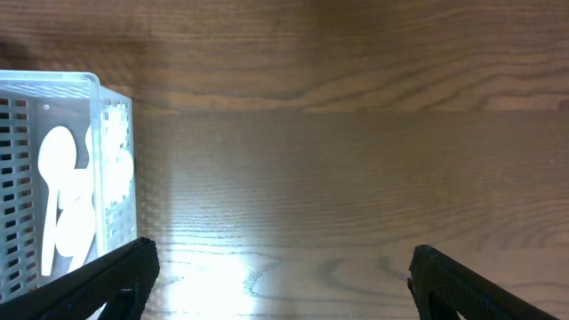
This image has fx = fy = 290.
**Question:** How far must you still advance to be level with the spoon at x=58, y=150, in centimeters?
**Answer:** 21.5 centimeters

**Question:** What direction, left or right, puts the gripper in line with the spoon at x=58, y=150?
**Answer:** left

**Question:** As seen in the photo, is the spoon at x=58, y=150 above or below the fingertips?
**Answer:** above

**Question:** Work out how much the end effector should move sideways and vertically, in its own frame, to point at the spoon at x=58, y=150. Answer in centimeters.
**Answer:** left by 24.7 centimeters / down by 5.1 centimeters

